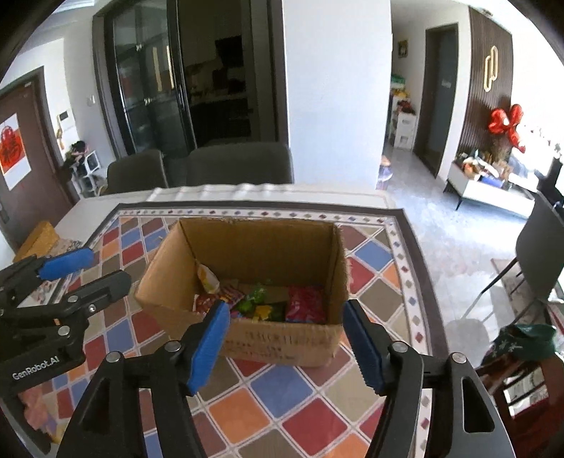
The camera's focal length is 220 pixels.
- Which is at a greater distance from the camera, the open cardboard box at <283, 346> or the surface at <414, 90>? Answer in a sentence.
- Between the open cardboard box at <283, 346> and the surface at <414, 90>, the more distant from the lens is the surface at <414, 90>.
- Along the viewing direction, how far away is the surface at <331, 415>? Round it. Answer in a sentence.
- The camera's distance to the surface at <331, 415> comes out to 0.21 m.
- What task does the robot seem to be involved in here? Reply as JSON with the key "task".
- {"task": "packing or unpacking items in a box"}
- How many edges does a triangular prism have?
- A triangular prism has nine edges.
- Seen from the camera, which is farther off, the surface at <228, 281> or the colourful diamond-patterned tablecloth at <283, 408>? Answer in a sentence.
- Measured from the camera, the farther of the surface at <228, 281> and the colourful diamond-patterned tablecloth at <283, 408> is the surface at <228, 281>.
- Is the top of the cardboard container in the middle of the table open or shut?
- Open
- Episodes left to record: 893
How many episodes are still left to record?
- 893 episodes
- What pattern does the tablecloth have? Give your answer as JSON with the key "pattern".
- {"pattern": "multicoloured diamonds"}
